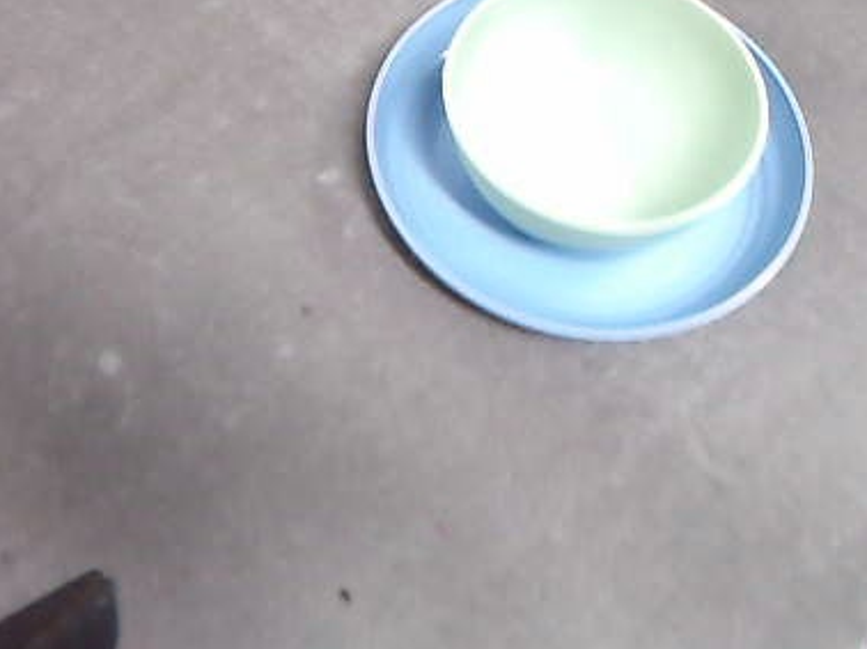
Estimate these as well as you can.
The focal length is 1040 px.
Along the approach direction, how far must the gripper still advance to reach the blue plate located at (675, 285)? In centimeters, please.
Close to 33.0 cm.

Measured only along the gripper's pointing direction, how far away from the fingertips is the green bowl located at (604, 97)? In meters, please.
About 0.409 m.

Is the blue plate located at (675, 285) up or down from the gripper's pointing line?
It's down in the gripper's frame.

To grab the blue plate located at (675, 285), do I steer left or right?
Looks like right.

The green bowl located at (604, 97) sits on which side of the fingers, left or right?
Right, I think.

